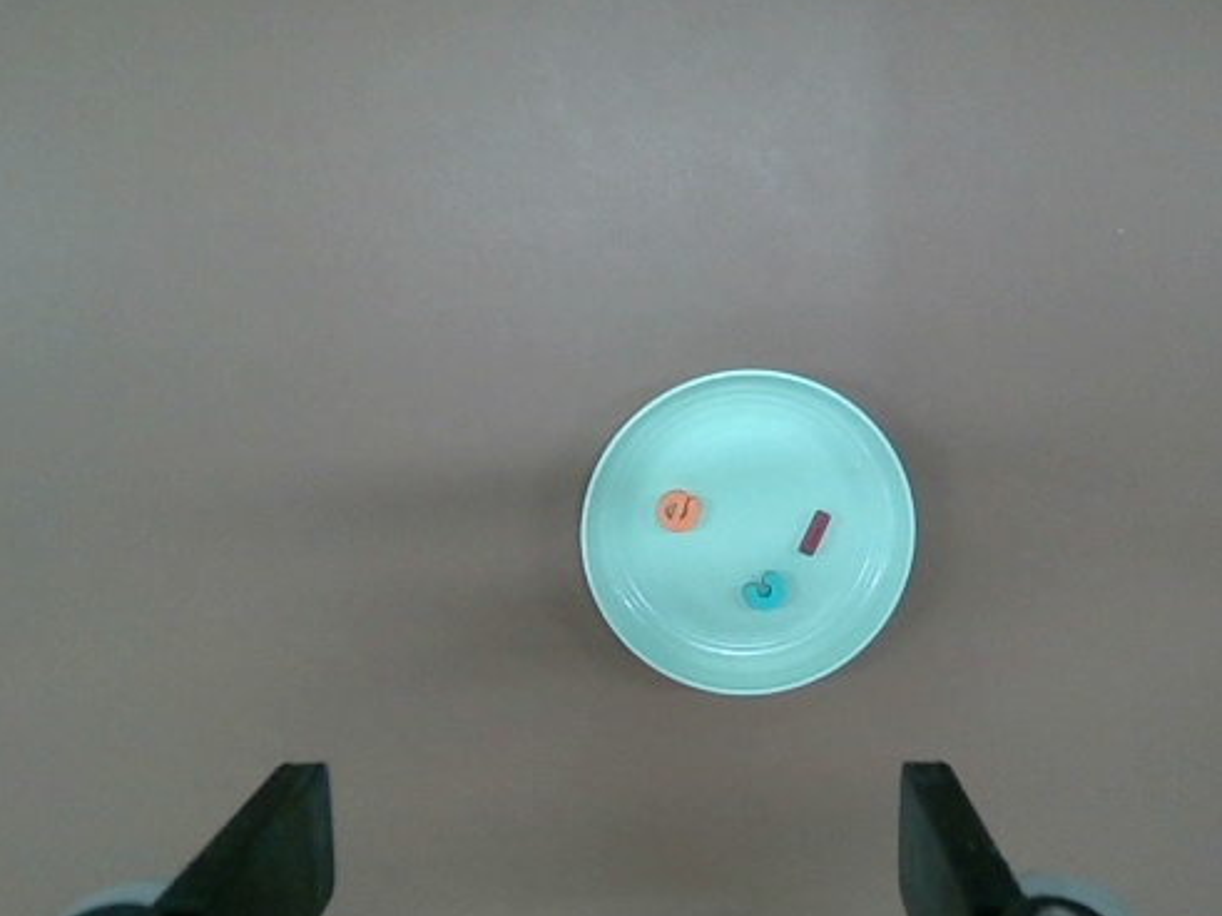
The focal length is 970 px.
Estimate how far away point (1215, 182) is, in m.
0.572
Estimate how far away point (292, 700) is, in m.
0.605
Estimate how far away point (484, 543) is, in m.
0.594
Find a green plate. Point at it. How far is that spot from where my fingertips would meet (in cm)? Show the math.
Where the fingertips would meet: pixel (619, 783), depth ~ 16.4 cm
Green plate: pixel (725, 606), depth ~ 59.7 cm
Ahead = object depth - fingertip depth = 59.7 - 16.4 = 43.3 cm
Right of the fingertips ~ 3.9 cm
Down from the fingertips ~ 5.3 cm
Distance = sqrt(ahead**2 + right**2 + down**2) = sqrt(43.3**2 + 3.9**2 + 5.3**2) = 43.8 cm
